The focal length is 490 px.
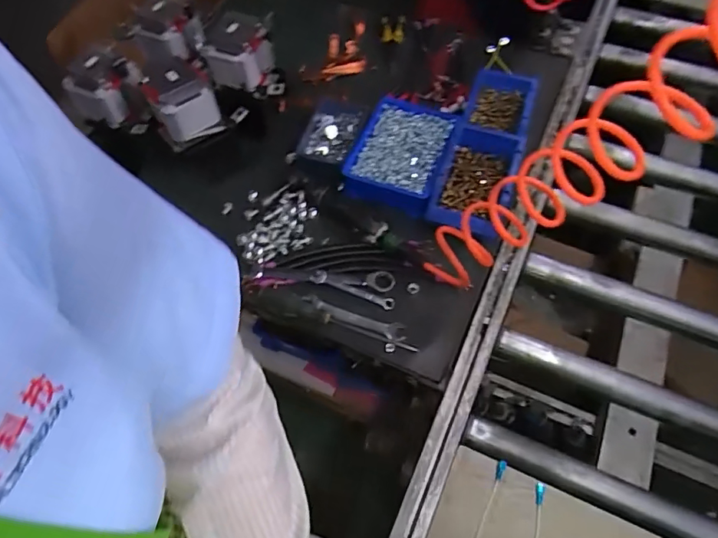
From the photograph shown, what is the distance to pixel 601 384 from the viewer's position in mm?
694

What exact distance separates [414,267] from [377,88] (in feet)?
1.361

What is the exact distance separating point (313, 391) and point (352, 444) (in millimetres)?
254

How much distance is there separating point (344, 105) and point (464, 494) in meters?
0.662

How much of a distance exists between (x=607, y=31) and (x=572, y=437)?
33.22 inches

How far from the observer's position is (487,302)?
2.427ft

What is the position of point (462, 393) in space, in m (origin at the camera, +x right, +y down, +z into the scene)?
(0.141, 0.169, 0.668)

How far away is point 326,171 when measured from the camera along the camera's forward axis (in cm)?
81.6

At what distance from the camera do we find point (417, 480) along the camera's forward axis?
62.2 cm

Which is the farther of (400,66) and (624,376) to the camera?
(400,66)

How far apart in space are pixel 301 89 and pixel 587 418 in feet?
2.680

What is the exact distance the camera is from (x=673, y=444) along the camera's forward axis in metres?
0.877

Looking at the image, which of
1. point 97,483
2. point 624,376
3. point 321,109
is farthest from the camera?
point 321,109

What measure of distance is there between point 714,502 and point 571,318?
1.456 ft

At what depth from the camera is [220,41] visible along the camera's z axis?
0.787 m

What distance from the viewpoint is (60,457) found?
0.180m

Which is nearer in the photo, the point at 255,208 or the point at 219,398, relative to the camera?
the point at 219,398

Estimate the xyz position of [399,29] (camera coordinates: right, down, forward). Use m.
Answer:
(0.079, -0.469, 0.963)

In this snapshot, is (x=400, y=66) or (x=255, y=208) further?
(x=400, y=66)

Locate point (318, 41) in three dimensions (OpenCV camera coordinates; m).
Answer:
(-0.098, -0.554, 1.193)

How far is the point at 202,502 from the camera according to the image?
0.312 meters

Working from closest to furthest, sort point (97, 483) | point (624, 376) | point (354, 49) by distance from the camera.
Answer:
point (97, 483), point (624, 376), point (354, 49)

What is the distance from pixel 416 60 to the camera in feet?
3.120
